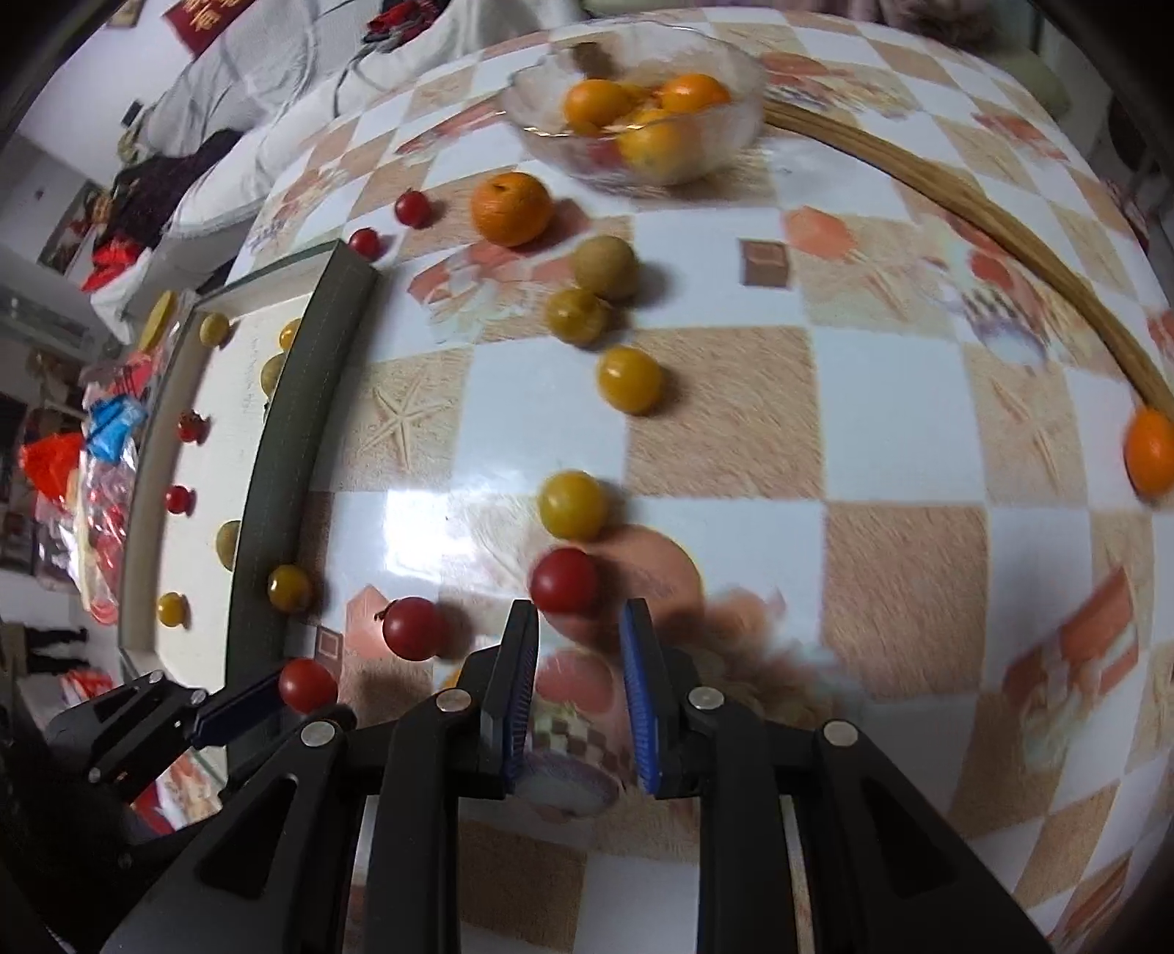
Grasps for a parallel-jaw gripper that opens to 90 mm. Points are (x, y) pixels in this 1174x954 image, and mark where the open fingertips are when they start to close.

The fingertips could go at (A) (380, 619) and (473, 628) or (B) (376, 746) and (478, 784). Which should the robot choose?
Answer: A

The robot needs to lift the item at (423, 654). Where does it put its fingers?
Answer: [[375, 623], [480, 641]]

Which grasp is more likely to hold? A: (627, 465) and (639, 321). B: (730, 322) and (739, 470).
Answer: A

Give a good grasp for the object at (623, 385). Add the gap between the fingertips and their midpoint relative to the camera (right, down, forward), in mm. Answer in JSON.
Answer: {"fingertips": [[575, 412], [693, 365]], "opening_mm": 44, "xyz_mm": [20, -38, 148]}

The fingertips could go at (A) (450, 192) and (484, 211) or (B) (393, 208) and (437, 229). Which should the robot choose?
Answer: B

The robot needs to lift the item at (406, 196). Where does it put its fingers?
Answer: [[389, 247], [446, 186]]

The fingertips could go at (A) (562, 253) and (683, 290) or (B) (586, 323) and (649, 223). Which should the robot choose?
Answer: A

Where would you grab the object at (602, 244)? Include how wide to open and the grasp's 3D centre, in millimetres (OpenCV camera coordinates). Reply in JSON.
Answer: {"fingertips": [[547, 276], [660, 321]], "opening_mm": 53, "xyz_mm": [9, -78, 158]}

